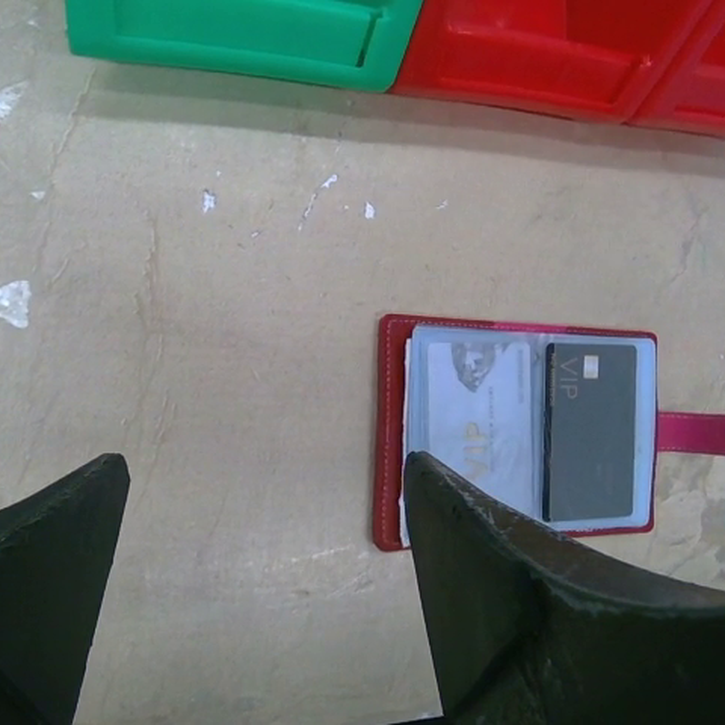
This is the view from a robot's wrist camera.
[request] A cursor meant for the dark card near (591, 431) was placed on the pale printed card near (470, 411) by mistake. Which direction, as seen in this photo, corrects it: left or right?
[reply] Right
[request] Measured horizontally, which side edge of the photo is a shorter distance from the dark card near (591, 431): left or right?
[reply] Right
